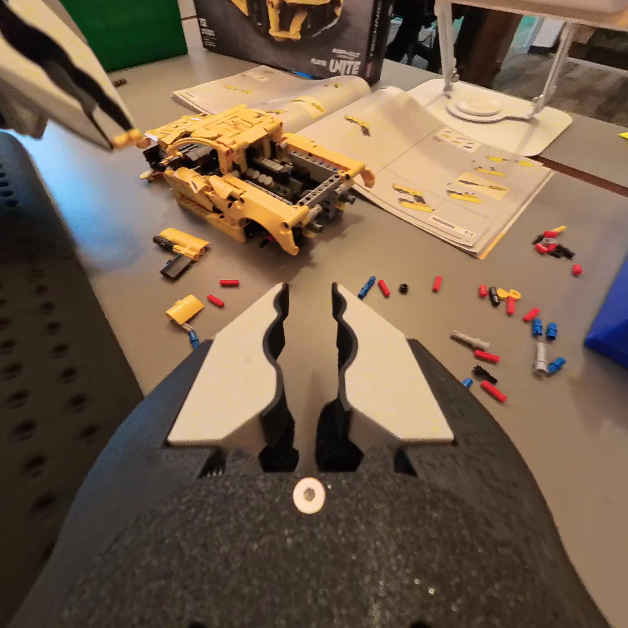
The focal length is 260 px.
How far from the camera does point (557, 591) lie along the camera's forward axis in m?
0.042

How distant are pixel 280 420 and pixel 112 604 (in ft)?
0.148

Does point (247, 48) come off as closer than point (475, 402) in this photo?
No

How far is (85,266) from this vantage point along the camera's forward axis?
235 millimetres

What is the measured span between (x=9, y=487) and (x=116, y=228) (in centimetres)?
22.2

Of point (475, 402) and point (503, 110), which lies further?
point (503, 110)

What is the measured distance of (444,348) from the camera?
7.49 inches

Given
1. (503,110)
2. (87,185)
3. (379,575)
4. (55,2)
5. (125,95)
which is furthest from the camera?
(125,95)

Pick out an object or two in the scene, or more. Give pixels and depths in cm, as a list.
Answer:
- open instruction booklet [424, 163]: 31.5 cm
- blue box [611, 326]: 16.4 cm

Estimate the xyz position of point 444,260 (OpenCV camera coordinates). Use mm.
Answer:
(117, -48, 236)

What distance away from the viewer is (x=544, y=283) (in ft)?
0.726

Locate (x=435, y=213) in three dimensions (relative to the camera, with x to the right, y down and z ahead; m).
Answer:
(0.124, -0.103, 0.270)

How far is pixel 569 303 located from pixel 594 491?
135mm

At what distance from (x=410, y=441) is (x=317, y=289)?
0.549 feet

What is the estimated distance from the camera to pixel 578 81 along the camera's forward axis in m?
2.197

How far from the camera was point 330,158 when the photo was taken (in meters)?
0.241

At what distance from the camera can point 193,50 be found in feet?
1.824

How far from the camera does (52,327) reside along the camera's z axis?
179 millimetres
